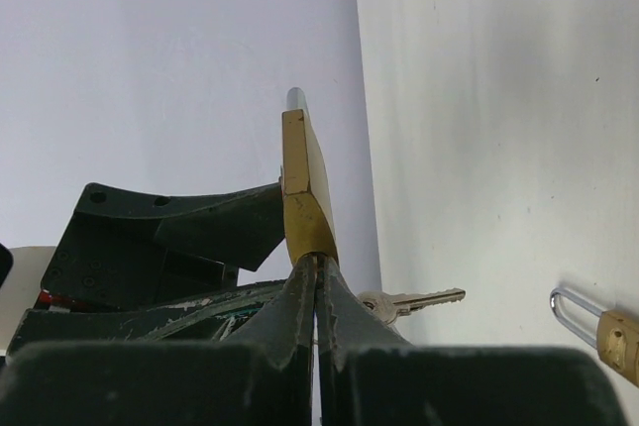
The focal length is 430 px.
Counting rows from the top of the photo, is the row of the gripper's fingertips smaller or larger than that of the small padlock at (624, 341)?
smaller
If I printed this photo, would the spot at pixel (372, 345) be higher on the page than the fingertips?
no
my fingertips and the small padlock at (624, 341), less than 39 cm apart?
yes
